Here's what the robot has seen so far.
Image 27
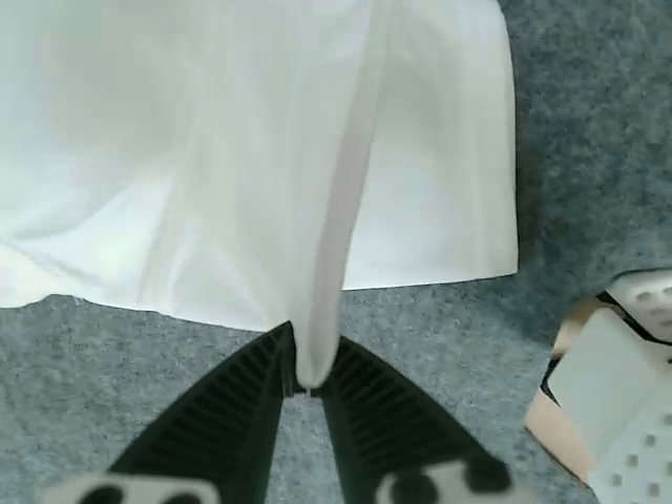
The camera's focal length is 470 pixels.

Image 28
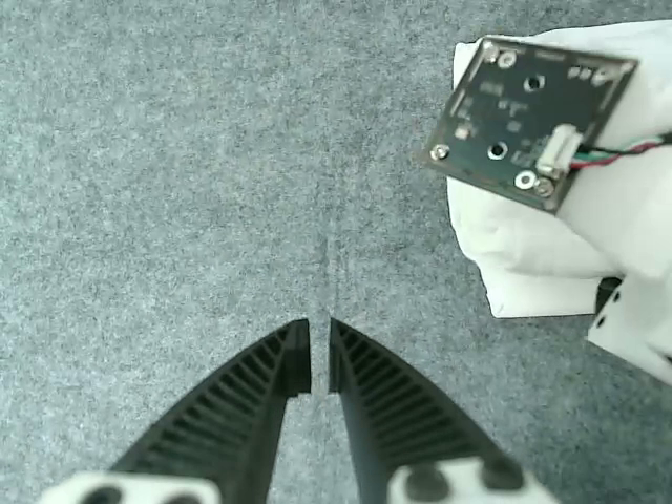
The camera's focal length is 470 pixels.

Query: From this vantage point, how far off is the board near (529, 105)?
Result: approx. 0.135 m
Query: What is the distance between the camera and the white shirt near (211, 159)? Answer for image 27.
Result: approx. 0.184 m
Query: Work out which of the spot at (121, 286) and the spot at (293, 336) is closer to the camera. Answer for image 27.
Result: the spot at (293, 336)
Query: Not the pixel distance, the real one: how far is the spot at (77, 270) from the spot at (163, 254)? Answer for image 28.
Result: approx. 0.059 m
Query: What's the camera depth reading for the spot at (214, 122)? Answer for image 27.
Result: approx. 0.179 m
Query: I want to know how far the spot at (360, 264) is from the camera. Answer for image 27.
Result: approx. 0.204 m
